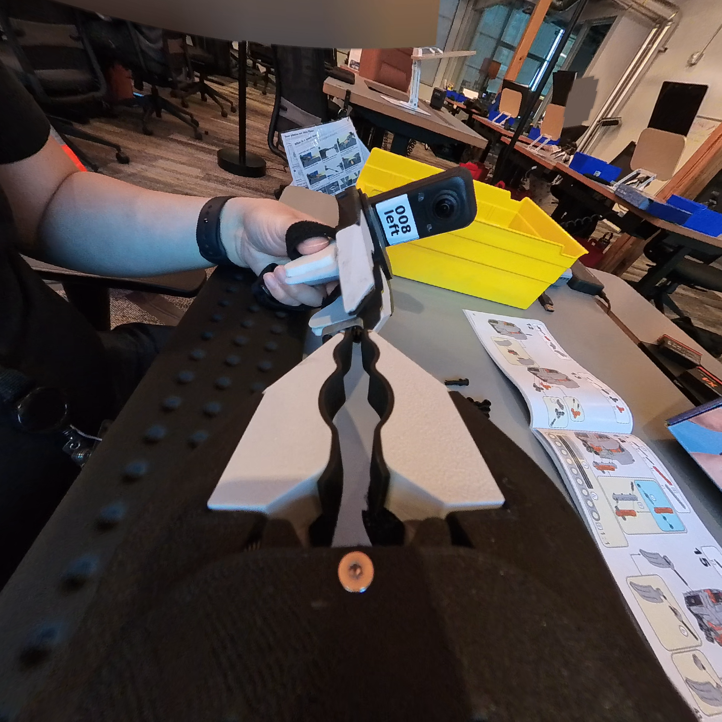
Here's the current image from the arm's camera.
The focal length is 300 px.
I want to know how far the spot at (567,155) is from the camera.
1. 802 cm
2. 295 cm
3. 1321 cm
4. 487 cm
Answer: 2.
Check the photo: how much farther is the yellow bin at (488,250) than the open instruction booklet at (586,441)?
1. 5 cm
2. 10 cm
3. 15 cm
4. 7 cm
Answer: 2.
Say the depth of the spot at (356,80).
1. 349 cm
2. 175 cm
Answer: 2.
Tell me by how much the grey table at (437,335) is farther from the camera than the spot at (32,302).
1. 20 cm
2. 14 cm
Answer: 2.
